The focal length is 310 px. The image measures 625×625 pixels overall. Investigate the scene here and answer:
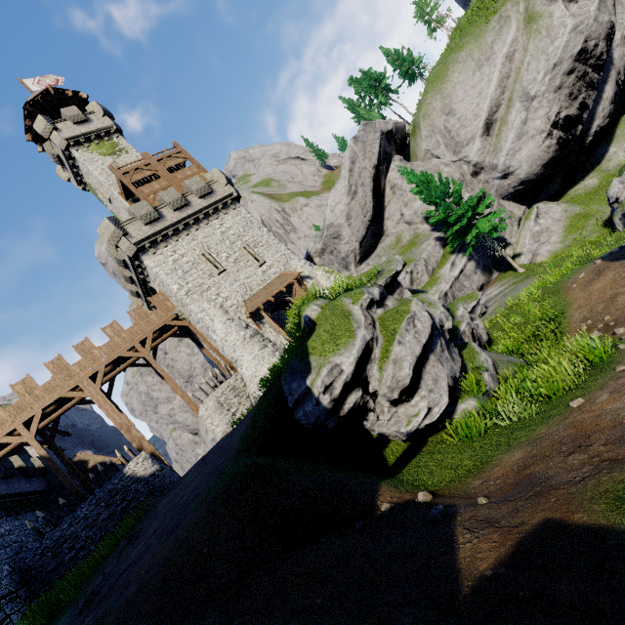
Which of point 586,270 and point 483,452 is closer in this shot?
point 483,452

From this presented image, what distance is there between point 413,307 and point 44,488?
31062 mm

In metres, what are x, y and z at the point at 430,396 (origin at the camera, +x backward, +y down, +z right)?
(-8.56, 2.31, 3.22)

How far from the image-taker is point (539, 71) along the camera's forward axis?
27094 mm

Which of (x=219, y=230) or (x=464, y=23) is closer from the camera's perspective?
(x=219, y=230)

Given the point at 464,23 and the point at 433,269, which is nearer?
the point at 433,269

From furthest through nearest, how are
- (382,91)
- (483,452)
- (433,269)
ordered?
(382,91)
(433,269)
(483,452)

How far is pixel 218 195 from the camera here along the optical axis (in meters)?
27.3

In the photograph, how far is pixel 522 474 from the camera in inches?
216

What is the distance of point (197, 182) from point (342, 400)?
2495cm

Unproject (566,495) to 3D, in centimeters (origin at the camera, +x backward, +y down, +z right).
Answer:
(-408, 239, 332)

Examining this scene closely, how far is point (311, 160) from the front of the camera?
69.9 meters

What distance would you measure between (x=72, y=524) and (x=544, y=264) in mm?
36163

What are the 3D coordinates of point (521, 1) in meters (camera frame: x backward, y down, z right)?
(-28.98, -28.85, 19.43)

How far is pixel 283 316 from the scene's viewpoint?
3216 cm

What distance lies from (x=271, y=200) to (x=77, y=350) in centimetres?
4407

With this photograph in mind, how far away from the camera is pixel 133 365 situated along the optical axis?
25328 mm

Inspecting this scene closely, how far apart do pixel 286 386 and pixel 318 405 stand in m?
1.39

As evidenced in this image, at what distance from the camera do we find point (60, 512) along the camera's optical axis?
2361 centimetres

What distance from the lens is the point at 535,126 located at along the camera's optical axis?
92.1 feet

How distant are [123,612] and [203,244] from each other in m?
23.2

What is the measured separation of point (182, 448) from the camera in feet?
214

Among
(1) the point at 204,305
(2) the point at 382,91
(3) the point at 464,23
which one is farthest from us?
(2) the point at 382,91
